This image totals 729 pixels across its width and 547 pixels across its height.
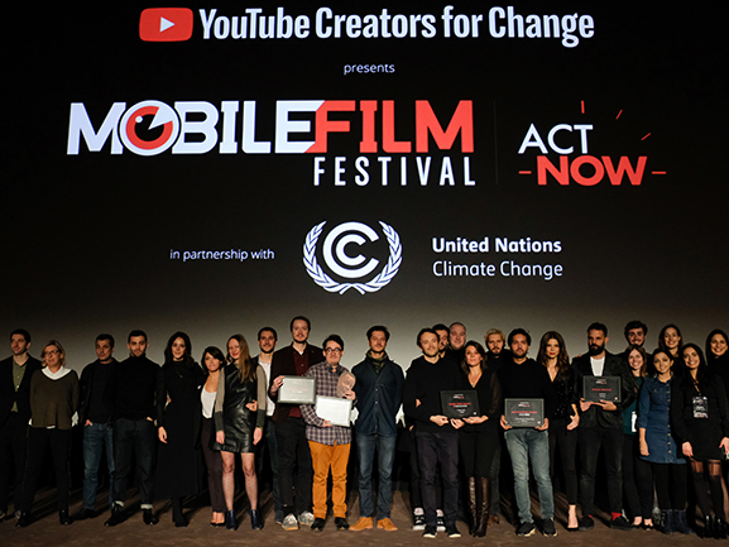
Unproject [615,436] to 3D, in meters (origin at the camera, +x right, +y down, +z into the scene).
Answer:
(1.83, 1.19, 4.90)

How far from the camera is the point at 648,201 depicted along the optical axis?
6.47m

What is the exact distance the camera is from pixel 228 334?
6.35 meters

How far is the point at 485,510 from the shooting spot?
474 cm

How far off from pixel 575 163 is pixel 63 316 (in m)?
5.15

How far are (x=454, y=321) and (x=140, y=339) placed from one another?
2819 millimetres

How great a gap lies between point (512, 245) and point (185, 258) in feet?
10.3

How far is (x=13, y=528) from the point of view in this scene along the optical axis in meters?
4.87

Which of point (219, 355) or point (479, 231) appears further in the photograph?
point (479, 231)

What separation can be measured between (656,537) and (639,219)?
3.01 m

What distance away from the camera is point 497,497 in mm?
5169

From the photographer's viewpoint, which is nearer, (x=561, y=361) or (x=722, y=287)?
(x=561, y=361)

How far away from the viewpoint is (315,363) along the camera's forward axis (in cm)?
532

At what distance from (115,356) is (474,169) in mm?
3889

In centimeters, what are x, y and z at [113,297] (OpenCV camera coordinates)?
(-241, 23, 642)

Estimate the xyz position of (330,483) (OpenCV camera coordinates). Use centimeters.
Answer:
(-31, 190, 607)

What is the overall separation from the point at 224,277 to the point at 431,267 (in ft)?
6.51

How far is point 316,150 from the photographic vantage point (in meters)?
6.59

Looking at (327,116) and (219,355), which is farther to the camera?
(327,116)

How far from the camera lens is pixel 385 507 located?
16.4ft

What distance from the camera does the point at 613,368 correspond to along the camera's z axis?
5028mm
